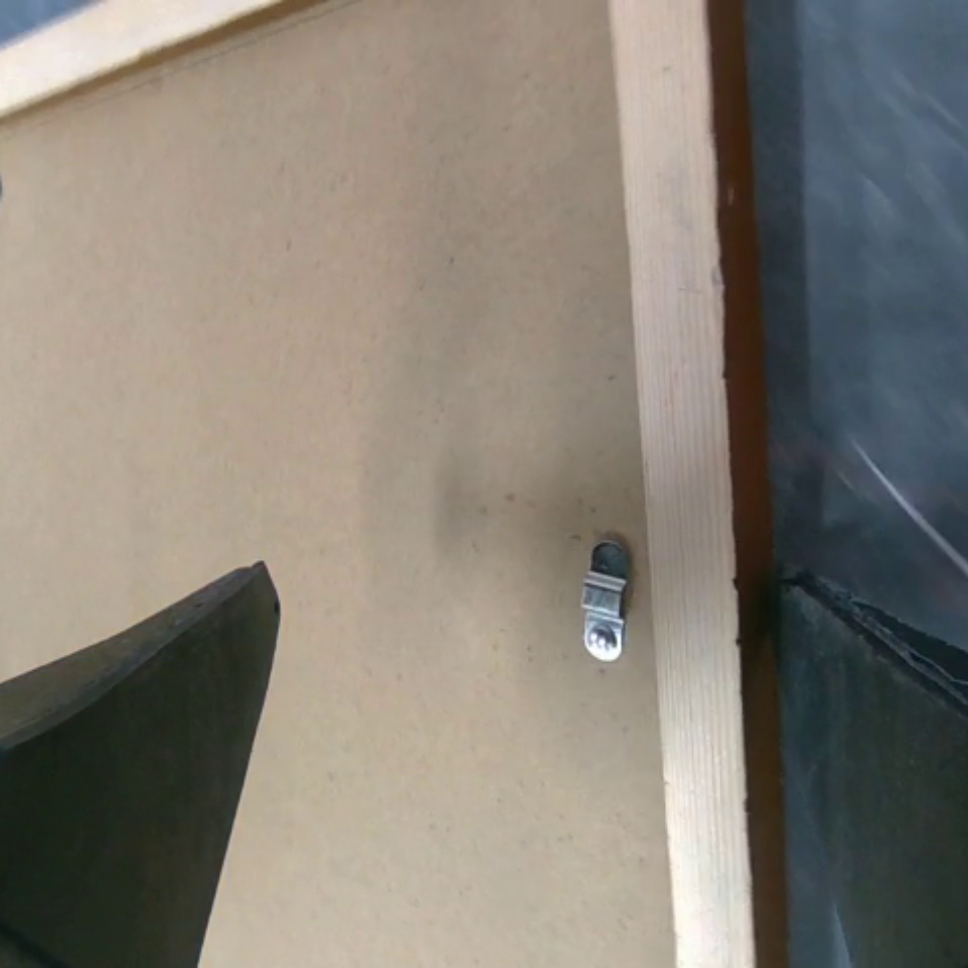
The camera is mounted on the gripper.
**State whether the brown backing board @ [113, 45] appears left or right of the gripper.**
I'm going with left.

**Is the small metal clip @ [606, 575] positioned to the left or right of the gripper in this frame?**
For the small metal clip @ [606, 575], it's right.

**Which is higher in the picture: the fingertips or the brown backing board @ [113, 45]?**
In the picture, the brown backing board @ [113, 45] appears higher than the fingertips.

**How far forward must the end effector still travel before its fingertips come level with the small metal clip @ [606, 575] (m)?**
It's 0.009 m.

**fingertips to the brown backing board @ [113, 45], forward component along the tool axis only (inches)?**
5.1 in forward.

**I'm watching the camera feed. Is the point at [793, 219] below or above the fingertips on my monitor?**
The point at [793, 219] appears above the fingertips in the picture.

